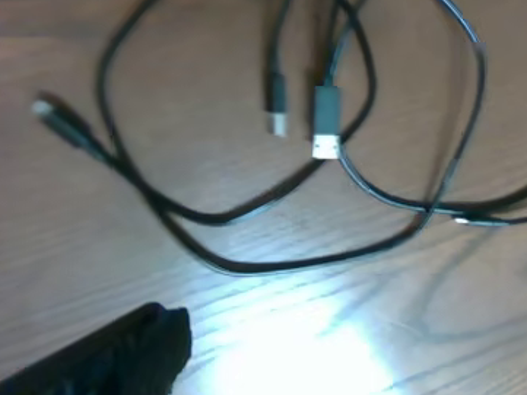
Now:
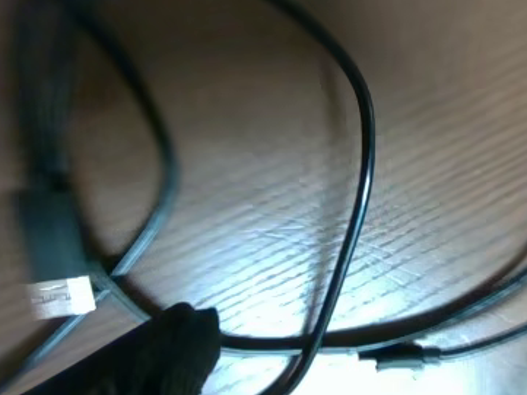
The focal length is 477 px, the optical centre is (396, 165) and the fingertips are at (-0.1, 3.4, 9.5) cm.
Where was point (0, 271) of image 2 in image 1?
[292, 132]
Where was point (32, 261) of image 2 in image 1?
[311, 126]
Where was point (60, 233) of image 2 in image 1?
[332, 110]
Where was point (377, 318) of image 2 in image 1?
[467, 198]
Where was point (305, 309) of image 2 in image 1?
[426, 186]
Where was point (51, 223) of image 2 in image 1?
[328, 104]
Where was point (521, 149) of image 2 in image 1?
out of view
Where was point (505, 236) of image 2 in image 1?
out of view
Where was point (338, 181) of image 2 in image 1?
[452, 112]
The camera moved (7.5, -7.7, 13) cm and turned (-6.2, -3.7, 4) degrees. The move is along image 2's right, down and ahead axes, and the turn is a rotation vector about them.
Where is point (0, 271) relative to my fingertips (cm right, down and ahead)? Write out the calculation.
Match in image 1: (292, 132)
Lens distortion: small
Corrected for the turn = (292, 132) rotated by (6.2, 3.7, -4) degrees = (319, 87)
Shift in x = 319 - 0 = 319 px
Pixels from centre = 319 - 396 = -77 px
Depth = (focal length · move right - pixels from centre · move ahead) / shift = (477 · 7.5 - (-77) · 13) / 319 = (3577.5 - (-1001)) / 319 = 4578.5 / 319 = 14.4 cm
Right of the camera ≈ -12.1 cm
Down from the camera ≈ 3.3 cm
From the fingertips = (right, down, depth) - fingertips = (-12.1, 3.3, 14.4) - (-0.1, 3.4, 9.5) = (-12.0, -0.1, 4.9) cm
Between the fingers? no
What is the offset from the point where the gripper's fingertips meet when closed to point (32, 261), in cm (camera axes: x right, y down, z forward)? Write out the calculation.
Match in image 1: (311, 126)
Lens distortion: small
Corrected for the turn = (311, 126) rotated by (6.2, 3.7, -4) degrees = (337, 79)
Shift in x = 337 - 32 = 305 px
Pixels from centre = 337 - 396 = -59 px
Depth = (focal length · move right - pixels from centre · move ahead) / shift = (477 · 7.5 - (-59) · 13) / 305 = (3577.5 - (-767)) / 305 = 4344.5 / 305 = 14.2 cm
Right of the camera ≈ -11.0 cm
Down from the camera ≈ 2.9 cm
From the fingertips = (right, down, depth) - fingertips = (-11.0, 2.9, 14.2) - (-0.1, 3.4, 9.5) = (-10.9, -0.5, 4.7) cm
Between the fingers? no
